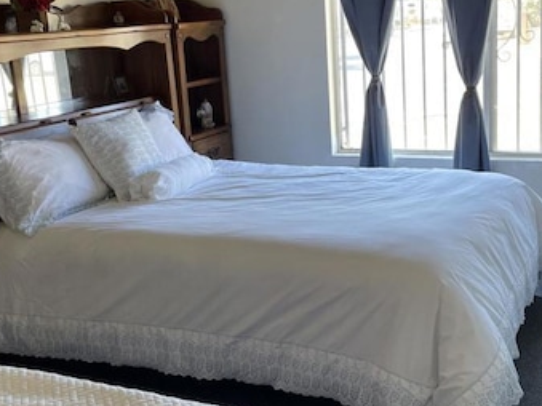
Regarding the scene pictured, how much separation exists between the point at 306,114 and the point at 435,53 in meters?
0.88

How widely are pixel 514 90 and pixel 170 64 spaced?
196cm

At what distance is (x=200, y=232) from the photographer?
2.75 meters

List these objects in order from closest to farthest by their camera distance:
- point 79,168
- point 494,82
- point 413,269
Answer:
point 413,269
point 79,168
point 494,82

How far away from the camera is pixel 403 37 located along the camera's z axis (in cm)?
433

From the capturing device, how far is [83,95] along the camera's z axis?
4.09m

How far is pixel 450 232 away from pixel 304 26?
2.31 m

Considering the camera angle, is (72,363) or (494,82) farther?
(494,82)

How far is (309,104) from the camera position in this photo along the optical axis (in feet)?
15.1

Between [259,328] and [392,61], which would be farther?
[392,61]

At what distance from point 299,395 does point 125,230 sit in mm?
908

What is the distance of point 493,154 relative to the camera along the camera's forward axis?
4.23 m

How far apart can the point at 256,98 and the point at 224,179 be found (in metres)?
1.26

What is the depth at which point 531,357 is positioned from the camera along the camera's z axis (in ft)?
9.65

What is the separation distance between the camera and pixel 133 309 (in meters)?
2.79

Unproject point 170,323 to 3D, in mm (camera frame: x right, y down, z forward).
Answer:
(-370, 443, 2727)

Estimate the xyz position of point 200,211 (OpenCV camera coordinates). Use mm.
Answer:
(-290, 35, 3044)

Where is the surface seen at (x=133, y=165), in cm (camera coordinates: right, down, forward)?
(-63, -17, 337)

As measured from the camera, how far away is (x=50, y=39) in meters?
3.45

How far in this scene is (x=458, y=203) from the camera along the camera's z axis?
9.44ft

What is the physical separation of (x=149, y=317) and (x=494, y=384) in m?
1.26

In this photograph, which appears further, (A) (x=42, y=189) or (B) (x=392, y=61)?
(B) (x=392, y=61)

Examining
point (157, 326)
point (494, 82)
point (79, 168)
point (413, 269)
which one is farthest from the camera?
point (494, 82)
